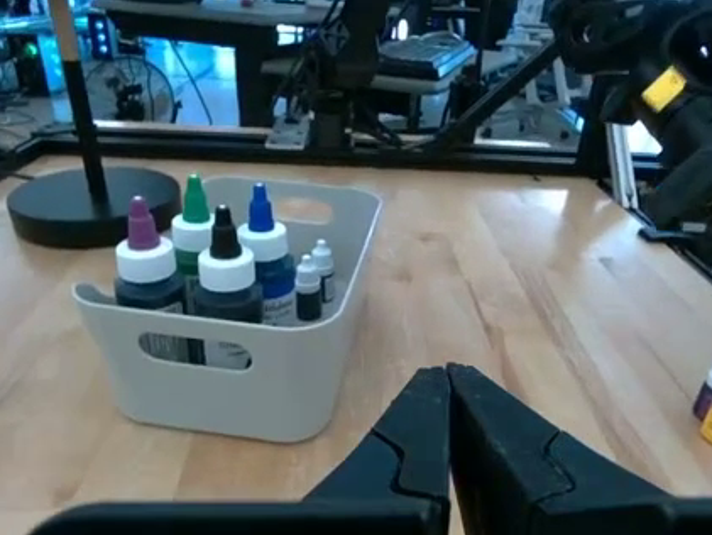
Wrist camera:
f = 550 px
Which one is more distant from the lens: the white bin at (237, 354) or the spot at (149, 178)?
The spot at (149, 178)
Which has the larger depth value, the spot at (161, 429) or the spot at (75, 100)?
The spot at (75, 100)
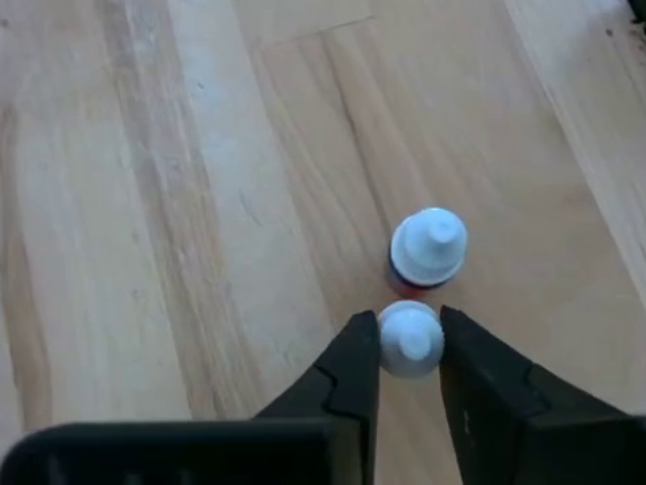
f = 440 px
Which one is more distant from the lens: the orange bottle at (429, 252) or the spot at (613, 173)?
The spot at (613, 173)
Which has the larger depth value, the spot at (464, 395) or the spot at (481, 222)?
The spot at (481, 222)
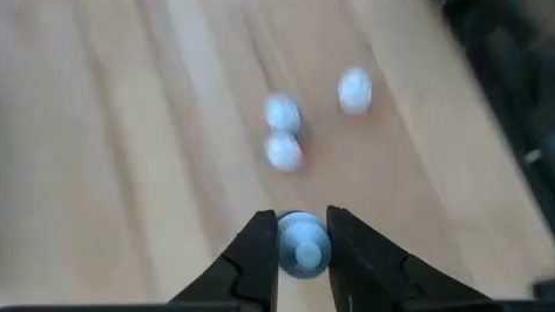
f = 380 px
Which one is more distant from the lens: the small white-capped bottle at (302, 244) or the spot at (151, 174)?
The spot at (151, 174)
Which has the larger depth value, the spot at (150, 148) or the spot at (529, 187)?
The spot at (150, 148)
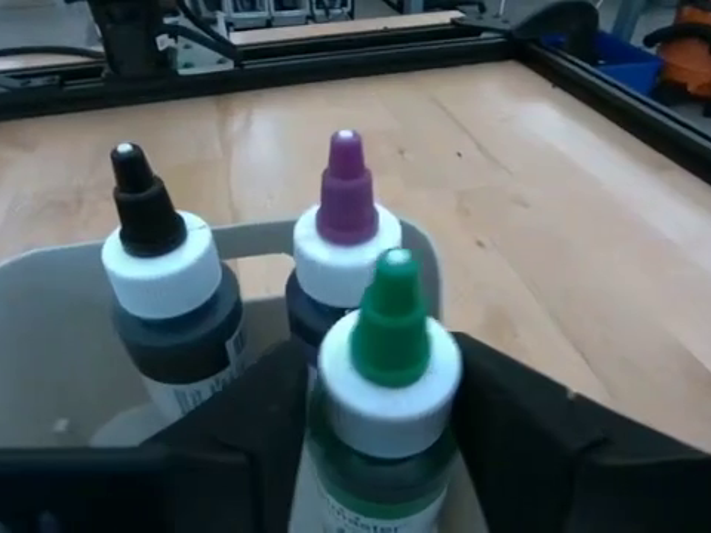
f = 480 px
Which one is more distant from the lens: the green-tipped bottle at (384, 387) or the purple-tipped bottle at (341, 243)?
The purple-tipped bottle
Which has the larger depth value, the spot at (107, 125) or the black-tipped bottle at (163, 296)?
The spot at (107, 125)
